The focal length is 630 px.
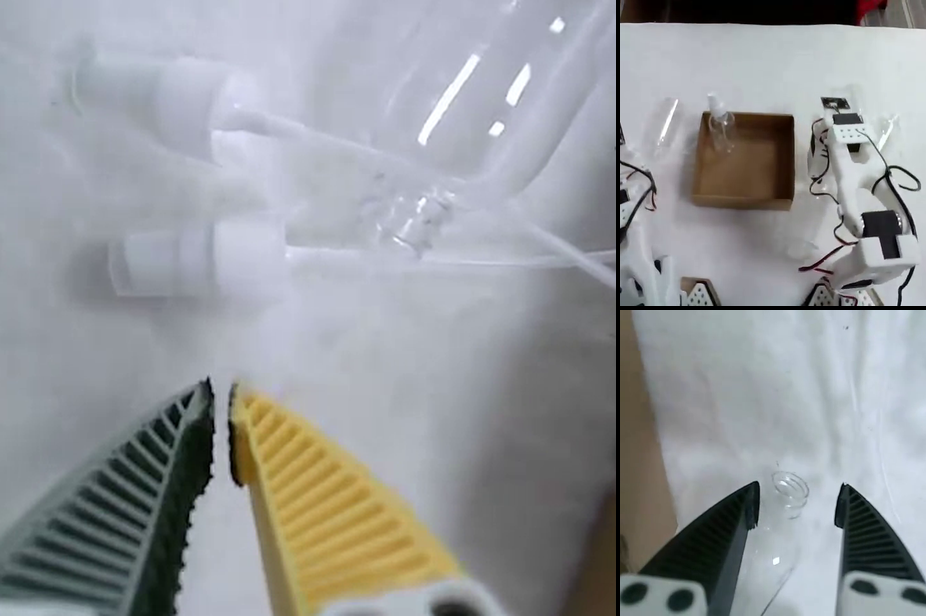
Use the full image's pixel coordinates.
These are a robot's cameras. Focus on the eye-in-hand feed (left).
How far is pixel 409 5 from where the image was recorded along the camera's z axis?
0.528 ft

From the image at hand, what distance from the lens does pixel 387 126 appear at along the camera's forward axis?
0.526 ft

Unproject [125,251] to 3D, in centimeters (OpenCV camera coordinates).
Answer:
(-4.3, -1.4, 14.5)

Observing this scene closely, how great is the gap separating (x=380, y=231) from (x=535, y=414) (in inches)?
2.35

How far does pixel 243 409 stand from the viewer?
0.413ft

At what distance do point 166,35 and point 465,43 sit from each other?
2.97 inches

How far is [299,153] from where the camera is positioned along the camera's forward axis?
0.16m

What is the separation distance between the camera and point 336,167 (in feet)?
0.52

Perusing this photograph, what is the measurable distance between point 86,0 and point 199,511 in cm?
13.1

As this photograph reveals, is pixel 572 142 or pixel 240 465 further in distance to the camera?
pixel 572 142

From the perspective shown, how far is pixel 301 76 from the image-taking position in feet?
0.52

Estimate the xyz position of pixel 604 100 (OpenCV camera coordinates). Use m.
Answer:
(0.075, -0.053, 0.167)

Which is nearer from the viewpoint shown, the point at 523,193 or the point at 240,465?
the point at 240,465

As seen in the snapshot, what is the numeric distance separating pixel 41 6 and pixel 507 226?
130mm

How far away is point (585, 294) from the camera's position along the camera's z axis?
6.49 inches

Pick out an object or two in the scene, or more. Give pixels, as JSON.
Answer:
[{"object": "clear bottle", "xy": [482, 87]}]

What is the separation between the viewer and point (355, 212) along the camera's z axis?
0.16m
